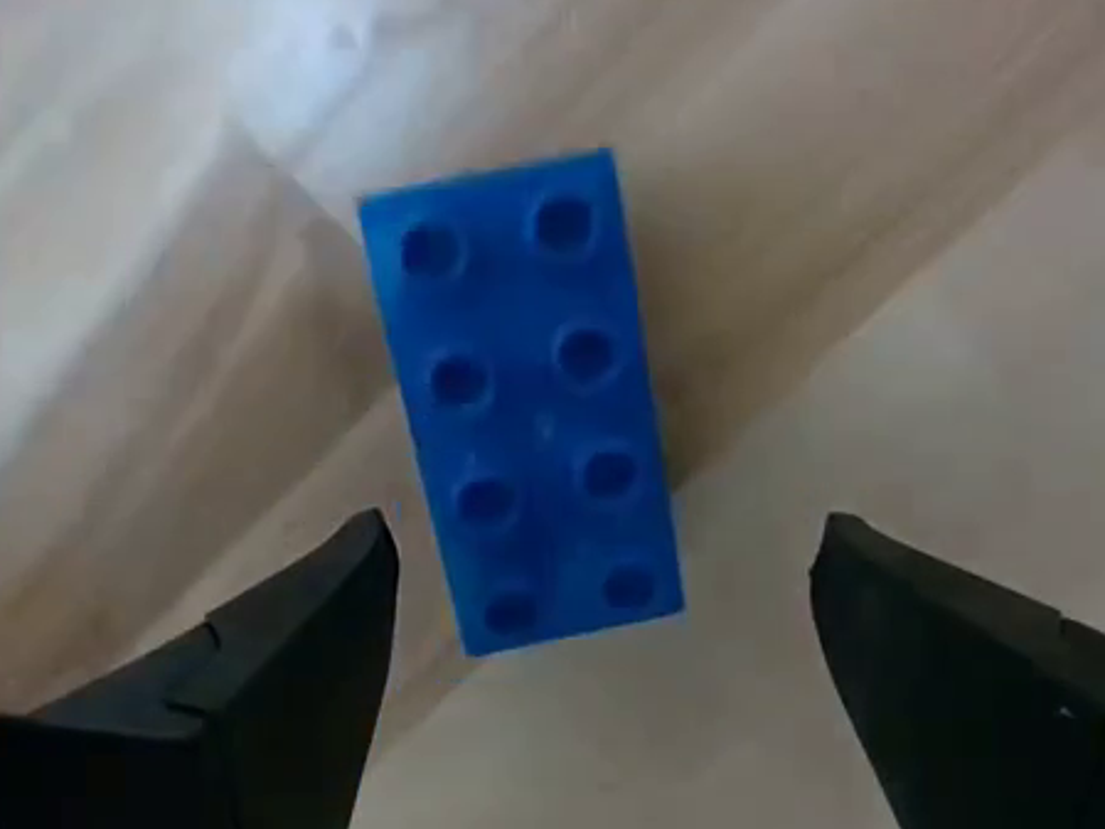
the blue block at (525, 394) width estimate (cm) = 3.1
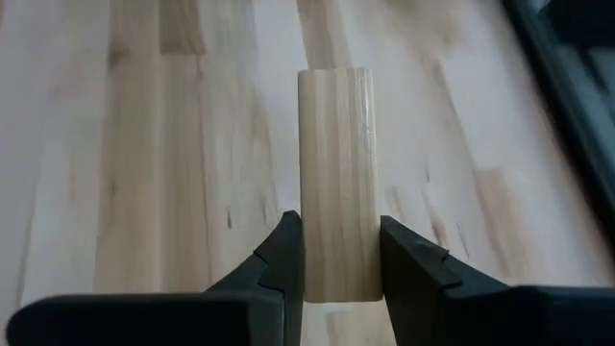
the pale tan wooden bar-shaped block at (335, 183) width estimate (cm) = 2.5
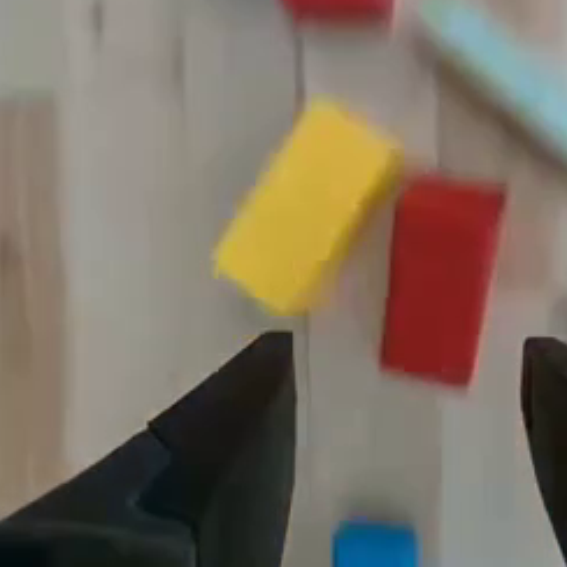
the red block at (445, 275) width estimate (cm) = 3.0
